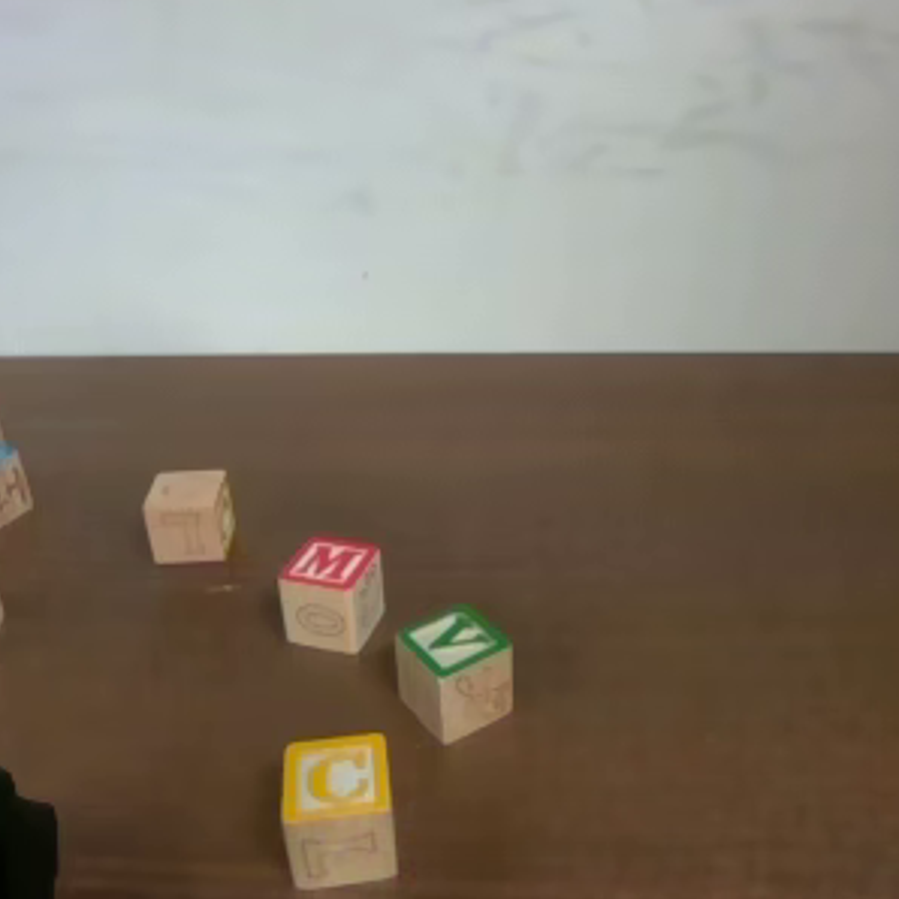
open gripper how much for the block at pixel (342, 849)? Measure in cm.
3.0

the depth at the block at pixel (342, 849)? Measure in cm.
28.2

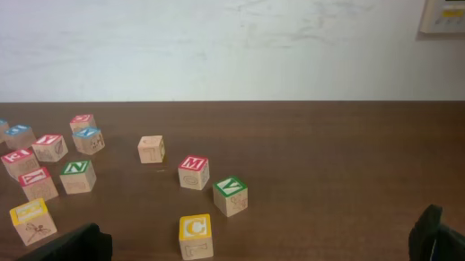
open gripper how much for the wooden cube at pixel (197, 247)? Measure in cm.
3.0

the depth at the block at pixel (195, 168)? Measure in cm.
36.8

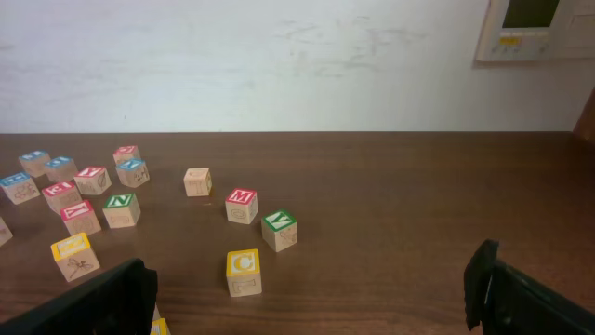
the depth at the block at pixel (240, 201)? Measure in cm.
36.8

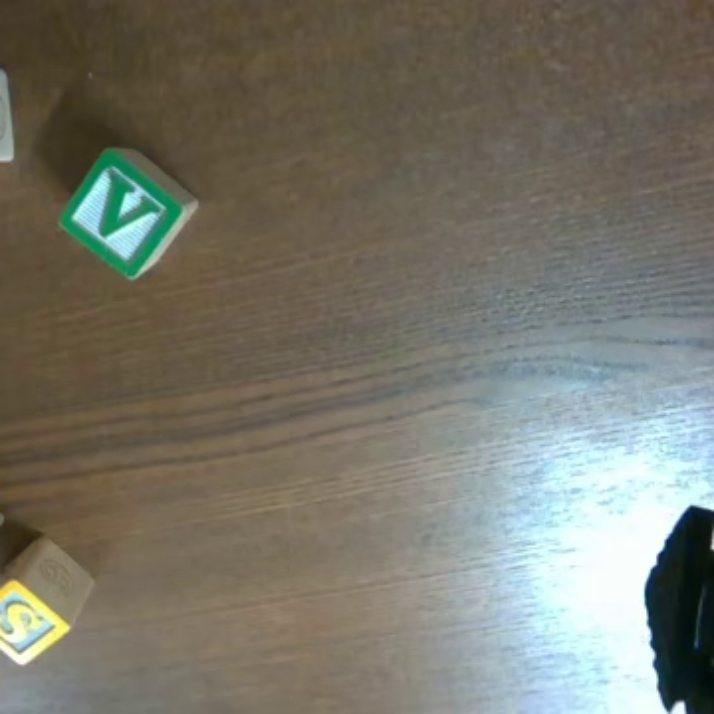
the depth at the block at pixel (127, 211)? Measure in cm.
20.2

